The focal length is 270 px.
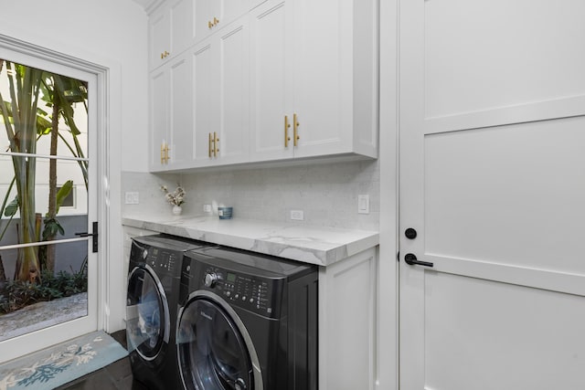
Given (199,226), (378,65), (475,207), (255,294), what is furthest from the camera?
(199,226)

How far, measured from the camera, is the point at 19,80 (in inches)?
78.7

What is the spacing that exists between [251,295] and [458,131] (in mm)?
1196

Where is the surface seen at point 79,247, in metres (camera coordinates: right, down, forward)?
(-1.79, 0.45, 2.27)

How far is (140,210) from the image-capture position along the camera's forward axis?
2.55 metres

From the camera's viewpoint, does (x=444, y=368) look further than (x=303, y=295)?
Yes

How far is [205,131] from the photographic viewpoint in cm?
208

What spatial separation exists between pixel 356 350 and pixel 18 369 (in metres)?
2.22

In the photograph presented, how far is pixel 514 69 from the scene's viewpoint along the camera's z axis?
1.15 meters

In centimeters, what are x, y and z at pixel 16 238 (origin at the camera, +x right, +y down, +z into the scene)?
(-200, 32, 196)

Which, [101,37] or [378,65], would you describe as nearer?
[378,65]

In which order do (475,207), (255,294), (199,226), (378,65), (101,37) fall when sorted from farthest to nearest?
(101,37), (199,226), (378,65), (475,207), (255,294)

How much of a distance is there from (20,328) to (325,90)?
2.70 metres

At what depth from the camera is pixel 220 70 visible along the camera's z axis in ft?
6.33

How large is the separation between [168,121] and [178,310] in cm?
170

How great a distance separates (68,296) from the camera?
221cm

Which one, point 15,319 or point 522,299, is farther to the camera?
point 15,319

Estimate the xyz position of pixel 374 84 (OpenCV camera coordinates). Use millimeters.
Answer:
(453, -613, 1496)

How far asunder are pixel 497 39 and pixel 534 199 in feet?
2.32

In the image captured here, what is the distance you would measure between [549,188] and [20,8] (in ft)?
11.0

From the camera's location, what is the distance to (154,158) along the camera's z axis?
2545 mm

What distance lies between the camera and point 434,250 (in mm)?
1368

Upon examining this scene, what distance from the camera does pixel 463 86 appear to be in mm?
1269
